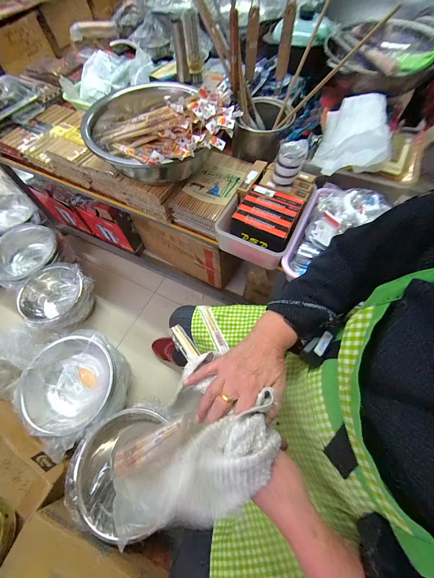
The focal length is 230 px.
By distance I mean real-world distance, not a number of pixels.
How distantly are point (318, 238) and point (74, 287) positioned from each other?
1009 mm

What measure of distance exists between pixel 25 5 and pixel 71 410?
2593 millimetres

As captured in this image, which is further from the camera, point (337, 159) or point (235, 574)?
point (337, 159)

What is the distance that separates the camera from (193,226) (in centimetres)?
64.3

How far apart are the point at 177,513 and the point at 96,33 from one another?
184.8 centimetres

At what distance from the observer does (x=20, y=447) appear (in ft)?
2.328

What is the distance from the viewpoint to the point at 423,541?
0.164m

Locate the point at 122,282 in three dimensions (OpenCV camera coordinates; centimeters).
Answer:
(-45.7, -3.4, 112.9)

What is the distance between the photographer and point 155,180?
23.06 inches

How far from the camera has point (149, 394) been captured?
2.948 ft

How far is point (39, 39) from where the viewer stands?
5.611 ft

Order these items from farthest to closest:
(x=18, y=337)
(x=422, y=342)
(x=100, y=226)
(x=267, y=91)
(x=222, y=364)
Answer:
(x=100, y=226) > (x=18, y=337) > (x=267, y=91) > (x=222, y=364) > (x=422, y=342)

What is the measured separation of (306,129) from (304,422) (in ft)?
2.346

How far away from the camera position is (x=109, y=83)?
0.904 meters

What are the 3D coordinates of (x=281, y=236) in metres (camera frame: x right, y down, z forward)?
(0.143, -0.115, 0.513)

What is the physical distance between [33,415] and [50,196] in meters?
0.907

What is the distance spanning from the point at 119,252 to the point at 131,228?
136mm

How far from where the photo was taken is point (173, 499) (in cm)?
23.2

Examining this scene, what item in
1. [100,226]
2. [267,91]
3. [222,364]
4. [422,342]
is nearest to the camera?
[422,342]

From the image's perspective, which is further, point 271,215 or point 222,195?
point 222,195

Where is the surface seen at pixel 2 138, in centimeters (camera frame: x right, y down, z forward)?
(-73.9, -52.0, 80.3)

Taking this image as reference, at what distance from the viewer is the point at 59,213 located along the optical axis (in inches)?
45.40

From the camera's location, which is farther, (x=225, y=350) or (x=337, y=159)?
(x=337, y=159)
